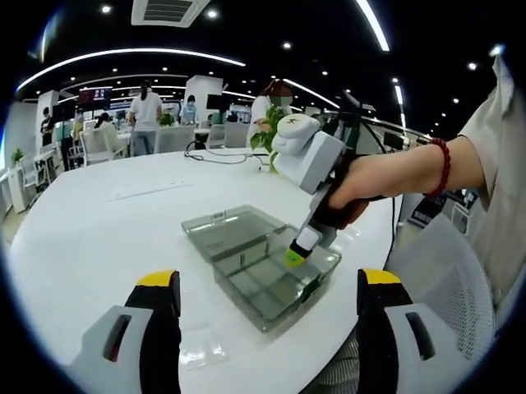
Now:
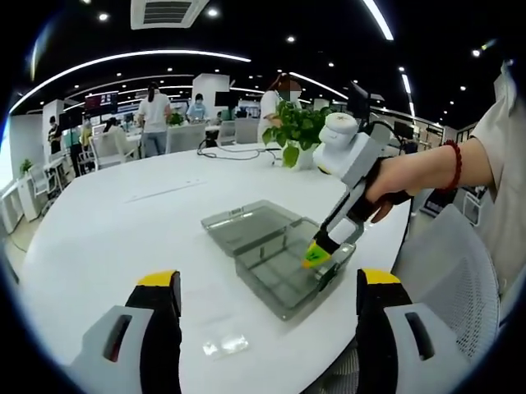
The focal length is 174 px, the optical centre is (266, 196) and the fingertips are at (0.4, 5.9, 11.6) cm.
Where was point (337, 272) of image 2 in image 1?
[321, 283]
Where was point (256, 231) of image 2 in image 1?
[238, 236]
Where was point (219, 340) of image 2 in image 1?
[196, 349]
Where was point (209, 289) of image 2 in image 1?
[188, 295]
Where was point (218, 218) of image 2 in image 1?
[199, 222]
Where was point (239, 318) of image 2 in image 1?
[217, 328]
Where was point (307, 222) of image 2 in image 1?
[291, 229]
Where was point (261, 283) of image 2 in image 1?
[239, 292]
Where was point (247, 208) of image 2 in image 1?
[230, 213]
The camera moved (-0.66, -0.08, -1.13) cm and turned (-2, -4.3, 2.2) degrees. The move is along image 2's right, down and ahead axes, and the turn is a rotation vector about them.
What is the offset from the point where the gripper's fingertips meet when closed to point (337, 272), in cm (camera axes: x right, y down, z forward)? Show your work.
In image 1: (321, 283)
Lens distortion: too large to triangulate
Estimated depth ≈ 21.6 cm
Right of the camera ≈ 10.1 cm
Down from the camera ≈ 11.0 cm
From the fingertips = (right, down, depth) − fingertips = (10.1, 11.0, 21.6) − (0.4, 5.9, 11.6) = (9.7, 5.1, 10.0) cm
Between the fingers? no
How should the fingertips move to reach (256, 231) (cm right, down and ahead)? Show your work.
In image 1: (238, 236)
Lens distortion: small
Corrected for the turn = (238, 236) rotated by (2, 4.3, -2.2) degrees = (253, 230)
Disparity in x = 253 − 256 = -3 px, too small to triangulate
Estimated depth ≈ 30.4 cm
Right of the camera = (x − centre x) × depth / focal length = (256 − 266) × 30.4 / 174 = -1.7 cm
Down from the camera = (y − centre y) × depth / focal length = (231 − 196) × 30.4 / 174 = 6.1 cm
From the fingertips = (right, down, depth) − fingertips = (-1.7, 6.1, 30.4) − (0.4, 5.9, 11.6) = (-2.1, 0.2, 18.8) cm
Between the fingers? no
